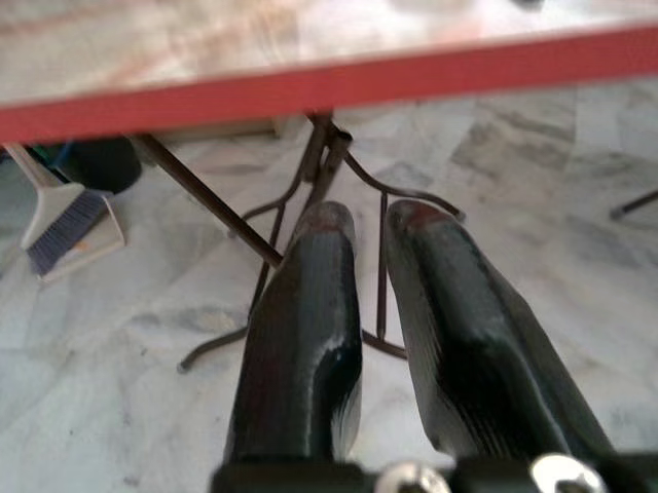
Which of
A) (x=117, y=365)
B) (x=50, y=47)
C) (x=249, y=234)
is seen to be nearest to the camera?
(x=50, y=47)

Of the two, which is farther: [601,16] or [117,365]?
[117,365]

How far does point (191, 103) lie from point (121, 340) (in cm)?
105.7

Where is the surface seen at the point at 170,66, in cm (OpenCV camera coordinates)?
(-6.9, -7.6, 18.2)

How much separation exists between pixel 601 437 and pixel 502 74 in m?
0.13

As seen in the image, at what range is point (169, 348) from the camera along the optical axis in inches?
40.10

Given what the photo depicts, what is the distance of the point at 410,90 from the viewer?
15.7 centimetres

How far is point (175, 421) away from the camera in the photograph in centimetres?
88.0

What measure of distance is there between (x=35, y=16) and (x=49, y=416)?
946 mm

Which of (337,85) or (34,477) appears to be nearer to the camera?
(337,85)

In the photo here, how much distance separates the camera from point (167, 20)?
23.7 centimetres

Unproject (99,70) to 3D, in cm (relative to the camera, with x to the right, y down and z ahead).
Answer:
(-10.8, -8.0, 19.5)

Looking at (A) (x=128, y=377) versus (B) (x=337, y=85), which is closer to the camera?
(B) (x=337, y=85)

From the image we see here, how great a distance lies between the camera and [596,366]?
0.83 meters

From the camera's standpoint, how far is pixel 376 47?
0.520 ft

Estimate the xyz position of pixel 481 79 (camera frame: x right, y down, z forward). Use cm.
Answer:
(5.6, -5.8, 15.1)

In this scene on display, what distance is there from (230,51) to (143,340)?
1025 millimetres

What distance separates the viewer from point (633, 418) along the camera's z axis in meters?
0.77

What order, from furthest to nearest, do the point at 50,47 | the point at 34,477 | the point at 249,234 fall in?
the point at 34,477 > the point at 249,234 > the point at 50,47

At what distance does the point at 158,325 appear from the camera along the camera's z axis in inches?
42.51

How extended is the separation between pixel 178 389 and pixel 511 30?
0.97 meters

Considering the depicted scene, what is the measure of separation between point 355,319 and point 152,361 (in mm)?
1060

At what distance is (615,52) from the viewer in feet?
0.46
